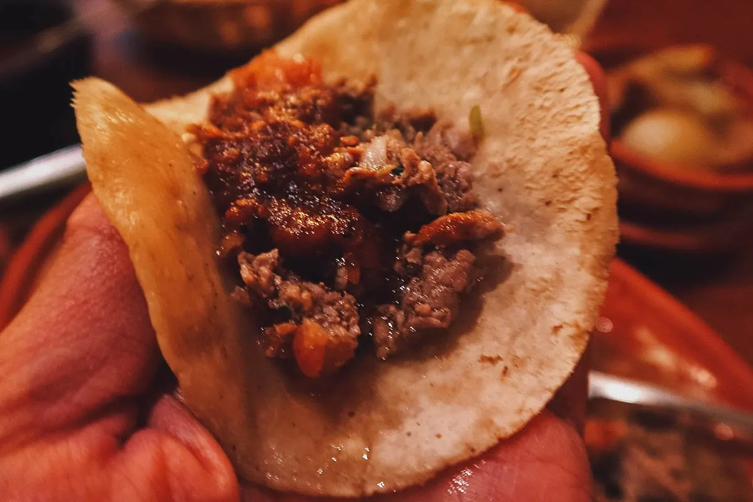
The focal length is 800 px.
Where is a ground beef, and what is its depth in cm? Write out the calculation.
Location: (340, 211)
Endpoints: (238, 71), (424, 331)
Apparent span = sqrt((424 - 238)**2 + (331 - 71)**2) = 320 px
Real span ~ 7.0 cm
Depth = focal length * real span / apparent span = 800 * 7.0 / 320 = 17.5 cm
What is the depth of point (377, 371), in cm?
17.7
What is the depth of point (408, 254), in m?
0.176
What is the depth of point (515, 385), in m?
0.167
